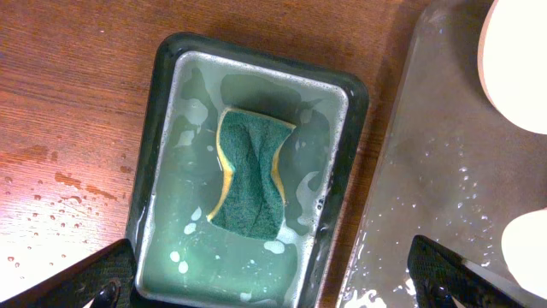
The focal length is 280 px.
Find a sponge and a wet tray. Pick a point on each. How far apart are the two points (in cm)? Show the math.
Sponge: pixel (253, 133), depth ~ 25.6 cm
Wet tray: pixel (208, 268), depth ~ 29.4 cm
Gap across the image ~ 14.9 cm
Depth gap = 29.4 - 25.6 = 3.8 cm
Distance = sqrt(gap across the image**2 + depth gap**2) = sqrt(14.9**2 + 3.8**2) = 15.4 cm
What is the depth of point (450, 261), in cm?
7.3
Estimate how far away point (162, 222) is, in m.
0.28
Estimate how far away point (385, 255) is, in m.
0.31
